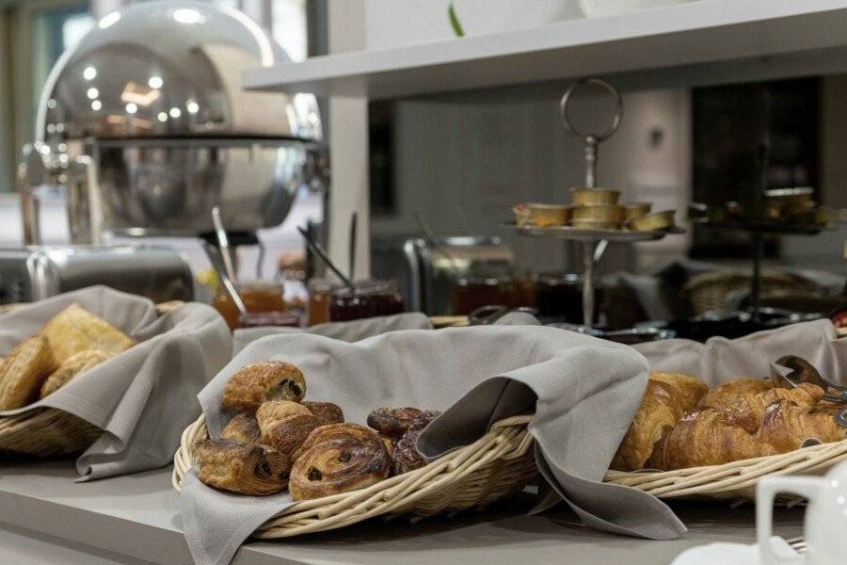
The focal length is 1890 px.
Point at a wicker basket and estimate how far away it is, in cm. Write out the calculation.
Location: (407, 490)
Endpoints: (178, 490), (534, 470)
Span in pixels = sqrt((534 - 178)**2 + (490 - 470)**2) = 357 px
Physical span ~ 34.4 cm
Depth = focal length * physical span / span in pixels = 1890 * 34.4 / 357 = 182.1 cm
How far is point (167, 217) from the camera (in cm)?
311.6
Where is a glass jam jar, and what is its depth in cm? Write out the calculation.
Location: (252, 301)
Endpoints: (212, 304), (283, 299)
Span in pixels = sqrt((283 - 212)**2 + (304 - 299)**2) = 71 px
Physical span ~ 10.6 cm
Depth = focal length * physical span / span in pixels = 1890 * 10.6 / 71 = 282.2 cm
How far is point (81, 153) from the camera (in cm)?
311.3
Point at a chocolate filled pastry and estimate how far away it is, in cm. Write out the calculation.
Location: (338, 461)
Endpoints: (289, 480), (384, 445)
Span in pixels = sqrt((384 - 289)**2 + (480 - 445)**2) = 101 px
Physical span ~ 9.9 cm
Depth = focal length * physical span / span in pixels = 1890 * 9.9 / 101 = 185.3 cm
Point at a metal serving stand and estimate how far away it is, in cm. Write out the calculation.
Location: (589, 235)
Endpoints: (589, 326), (593, 77)
Span in pixels = sqrt((593 - 589)**2 + (326 - 77)**2) = 249 px
Physical span ~ 32.8 cm
Depth = focal length * physical span / span in pixels = 1890 * 32.8 / 249 = 249.0 cm
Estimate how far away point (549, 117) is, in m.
2.981
